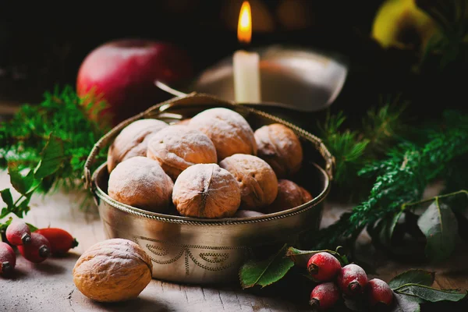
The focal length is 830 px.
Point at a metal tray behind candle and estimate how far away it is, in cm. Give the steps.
Location: (282, 79)
Edges: (187, 88), (346, 76)
Apparent span = √((346 − 187)² + (88 − 76)²) = 159 px
Physical span ≈ 12.1 cm
Distance from the camera = focal length × physical span ÷ apparent span = 830 × 12.1 ÷ 159 = 63.2 cm
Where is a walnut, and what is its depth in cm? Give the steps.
Location: (113, 271)
Edges: (73, 278), (152, 264)
Apparent span = √((152 − 73)² + (278 − 264)²) = 80 px
Physical span ≈ 4.0 cm
Distance from the camera = focal length × physical span ÷ apparent span = 830 × 4.0 ÷ 80 = 41.5 cm
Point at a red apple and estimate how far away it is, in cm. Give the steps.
Location: (131, 74)
Edges: (76, 88), (190, 60)
Apparent span = √((190 − 76)² + (88 − 60)²) = 117 px
Physical span ≈ 9.2 cm
Distance from the camera = focal length × physical span ÷ apparent span = 830 × 9.2 ÷ 117 = 65.3 cm
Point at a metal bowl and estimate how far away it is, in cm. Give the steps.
Location: (210, 236)
Edges: (103, 222), (327, 192)
Apparent span = √((327 − 103)² + (222 − 192)²) = 226 px
Physical span ≈ 12.2 cm
Distance from the camera = focal length × physical span ÷ apparent span = 830 × 12.2 ÷ 226 = 44.8 cm
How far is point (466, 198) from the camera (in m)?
0.510
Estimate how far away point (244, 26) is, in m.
0.569
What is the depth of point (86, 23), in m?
0.745
